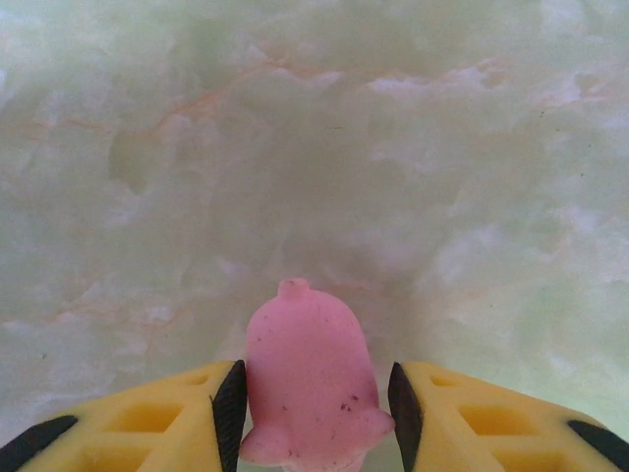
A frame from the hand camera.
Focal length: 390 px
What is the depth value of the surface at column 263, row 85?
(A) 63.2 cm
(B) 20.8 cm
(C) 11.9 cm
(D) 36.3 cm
(C)
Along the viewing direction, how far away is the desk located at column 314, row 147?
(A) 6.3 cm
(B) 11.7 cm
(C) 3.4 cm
(B)
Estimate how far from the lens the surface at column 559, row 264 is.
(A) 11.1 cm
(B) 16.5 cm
(A)
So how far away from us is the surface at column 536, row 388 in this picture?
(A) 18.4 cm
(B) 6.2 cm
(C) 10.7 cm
(C)
